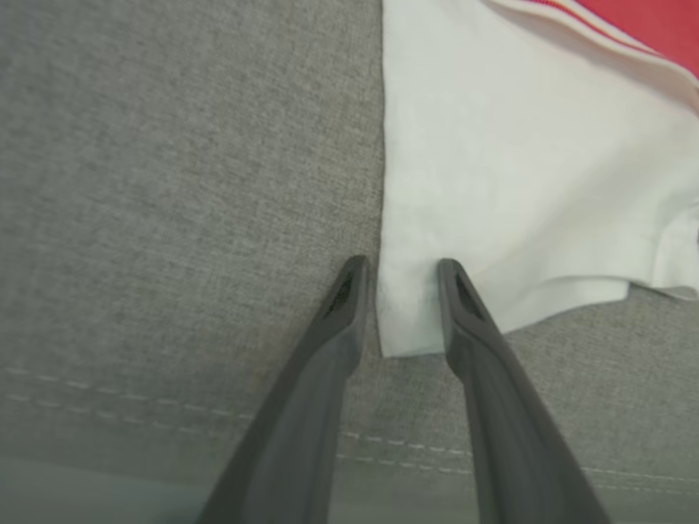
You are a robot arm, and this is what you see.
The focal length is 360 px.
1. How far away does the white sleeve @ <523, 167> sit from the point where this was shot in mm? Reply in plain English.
Its depth is about 103mm.
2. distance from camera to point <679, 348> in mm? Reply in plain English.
About 106mm from the camera.
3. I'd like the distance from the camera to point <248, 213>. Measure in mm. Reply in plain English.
It's about 83mm away.
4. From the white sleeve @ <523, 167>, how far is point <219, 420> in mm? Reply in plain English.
approx 105mm
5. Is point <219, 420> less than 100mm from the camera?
Yes
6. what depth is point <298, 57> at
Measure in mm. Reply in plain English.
It's 87mm away.
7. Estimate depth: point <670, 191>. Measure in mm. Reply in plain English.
Point <670, 191> sits about 106mm away.
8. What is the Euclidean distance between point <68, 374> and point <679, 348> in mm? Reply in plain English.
roughly 169mm
